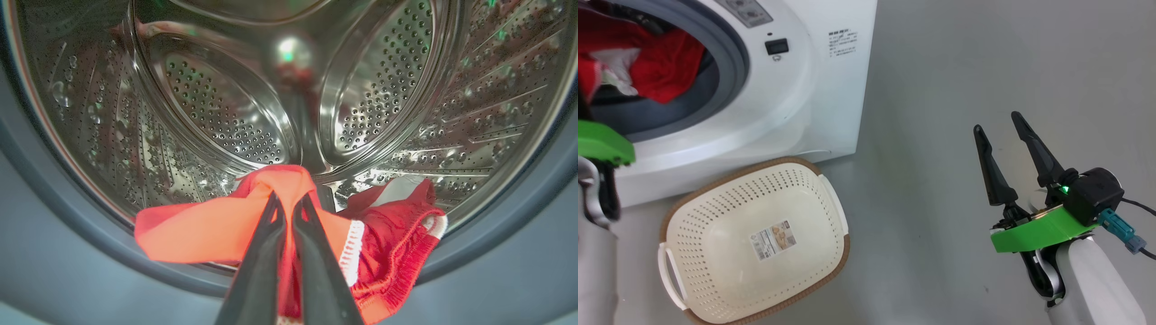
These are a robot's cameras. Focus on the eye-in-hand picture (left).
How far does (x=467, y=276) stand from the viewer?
0.138 meters

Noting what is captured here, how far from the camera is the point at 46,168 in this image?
0.453ft

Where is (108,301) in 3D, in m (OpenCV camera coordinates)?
(-0.124, 0.086, 0.143)

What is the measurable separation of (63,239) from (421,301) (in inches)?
9.78

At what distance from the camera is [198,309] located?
17.8cm

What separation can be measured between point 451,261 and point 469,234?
0.87 inches

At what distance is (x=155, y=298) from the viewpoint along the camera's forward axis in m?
0.165

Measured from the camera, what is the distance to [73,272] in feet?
0.441

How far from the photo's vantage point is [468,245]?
140 mm

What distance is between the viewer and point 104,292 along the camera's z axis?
0.144 metres

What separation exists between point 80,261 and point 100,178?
0.250 feet

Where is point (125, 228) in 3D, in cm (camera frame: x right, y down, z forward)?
(-14.0, 4.6, 18.4)

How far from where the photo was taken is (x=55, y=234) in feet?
0.441

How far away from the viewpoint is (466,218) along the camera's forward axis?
14.7 cm

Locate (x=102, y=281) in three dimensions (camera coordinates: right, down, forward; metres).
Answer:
(-0.131, 0.075, 0.147)
